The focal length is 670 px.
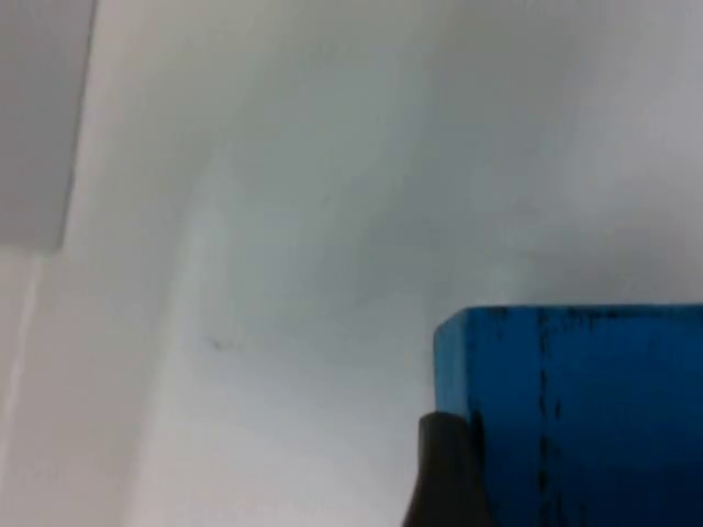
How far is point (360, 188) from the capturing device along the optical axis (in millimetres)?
200

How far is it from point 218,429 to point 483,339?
109 mm

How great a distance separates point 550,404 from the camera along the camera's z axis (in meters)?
0.115

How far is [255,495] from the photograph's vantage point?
0.658 feet

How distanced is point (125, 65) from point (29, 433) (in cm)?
11.4

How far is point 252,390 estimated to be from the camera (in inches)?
7.91

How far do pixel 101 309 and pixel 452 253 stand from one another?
0.348ft

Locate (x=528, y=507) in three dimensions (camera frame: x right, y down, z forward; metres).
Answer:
(0.029, 0.037, 0.111)

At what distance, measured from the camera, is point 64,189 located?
19.9 cm

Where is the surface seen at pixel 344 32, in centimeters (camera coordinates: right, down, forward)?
(-0.2, -7.4, 20.0)

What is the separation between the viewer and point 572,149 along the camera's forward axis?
0.654ft

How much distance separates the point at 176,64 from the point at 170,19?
0.013 metres

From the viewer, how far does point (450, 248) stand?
20.0cm

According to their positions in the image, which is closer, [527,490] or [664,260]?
[527,490]

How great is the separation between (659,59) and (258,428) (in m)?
0.161

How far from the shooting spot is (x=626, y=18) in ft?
0.652

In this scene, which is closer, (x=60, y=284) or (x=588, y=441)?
(x=588, y=441)

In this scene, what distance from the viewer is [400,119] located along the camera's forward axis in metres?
0.200

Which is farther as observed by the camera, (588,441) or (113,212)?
(113,212)

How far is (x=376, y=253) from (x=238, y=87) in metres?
0.064

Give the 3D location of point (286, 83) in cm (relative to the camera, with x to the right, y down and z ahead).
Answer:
(-1.9, -5.9, 20.0)
